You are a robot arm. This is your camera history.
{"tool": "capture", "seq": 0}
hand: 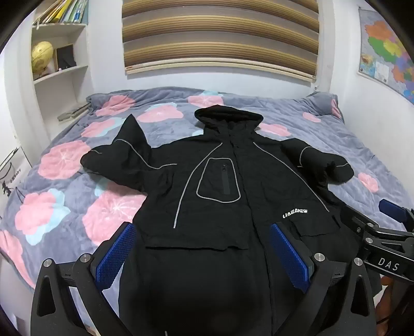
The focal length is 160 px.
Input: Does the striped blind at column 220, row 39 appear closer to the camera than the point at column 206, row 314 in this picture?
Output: No
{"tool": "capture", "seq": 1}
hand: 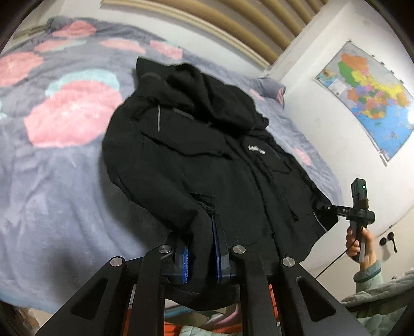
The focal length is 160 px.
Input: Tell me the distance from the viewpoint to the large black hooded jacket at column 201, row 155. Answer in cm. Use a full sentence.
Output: The z-distance from the camera to the large black hooded jacket at column 201, row 155 is 24.1 cm.
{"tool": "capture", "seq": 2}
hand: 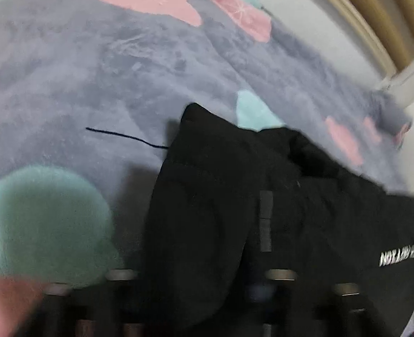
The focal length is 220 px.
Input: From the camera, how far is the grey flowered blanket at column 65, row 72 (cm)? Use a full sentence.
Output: The grey flowered blanket at column 65, row 72 has a depth from the camera of 19.5 cm.
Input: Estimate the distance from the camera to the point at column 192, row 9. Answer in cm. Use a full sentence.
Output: The estimated depth of the point at column 192, row 9 from the camera is 39.8 cm.
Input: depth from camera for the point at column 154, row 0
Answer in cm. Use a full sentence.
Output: In camera coordinates, the point at column 154, row 0 has a depth of 33.9 cm.
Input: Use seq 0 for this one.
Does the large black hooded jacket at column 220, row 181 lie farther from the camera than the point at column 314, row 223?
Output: Yes
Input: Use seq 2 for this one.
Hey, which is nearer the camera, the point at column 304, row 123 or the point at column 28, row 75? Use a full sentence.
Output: Measured from the camera, the closer of the point at column 304, row 123 and the point at column 28, row 75 is the point at column 28, row 75.
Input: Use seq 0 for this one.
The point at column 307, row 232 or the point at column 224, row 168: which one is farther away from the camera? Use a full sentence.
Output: Looking at the point at column 307, row 232 and the point at column 224, row 168, the one further back is the point at column 224, row 168.
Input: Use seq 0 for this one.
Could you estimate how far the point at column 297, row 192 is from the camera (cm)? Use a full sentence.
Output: Looking through the camera, the point at column 297, row 192 is about 37.7 cm away.
